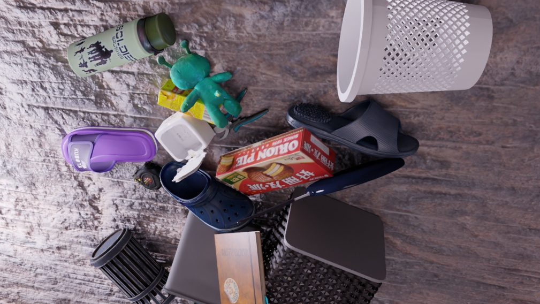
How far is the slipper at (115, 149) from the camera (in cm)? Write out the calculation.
Edges: (61, 149), (157, 149)
Actual span parallel to the image plane ≈ 23.4 cm
Span in pixels = 157 - 61 = 96 px
Focal length ≈ 490 px
Depth = focal length * actual span / span in pixels = 490 * 23.4 / 96 = 119.4 cm
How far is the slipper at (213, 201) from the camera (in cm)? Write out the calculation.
Edges: (160, 171), (248, 223)
Actual span parallel to the image plane ≈ 23.7 cm
Span in pixels = sqrt((248 - 160)^2 + (223 - 171)^2) = 102 px
Depth = focal length * actual span / span in pixels = 490 * 23.7 / 102 = 113.9 cm
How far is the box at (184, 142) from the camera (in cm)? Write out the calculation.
Edges: (165, 119), (196, 170)
Actual span parallel to the image plane ≈ 13.3 cm
Span in pixels = sqrt((196 - 165)^2 + (170 - 119)^2) = 60 px
Depth = focal length * actual span / span in pixels = 490 * 13.3 / 60 = 108.6 cm
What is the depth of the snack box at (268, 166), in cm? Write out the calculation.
Edges: (216, 177), (333, 150)
Actual span parallel to the image plane ≈ 25.5 cm
Span in pixels = sqrt((333 - 216)^2 + (177 - 150)^2) = 120 px
Depth = focal length * actual span / span in pixels = 490 * 25.5 / 120 = 104.1 cm
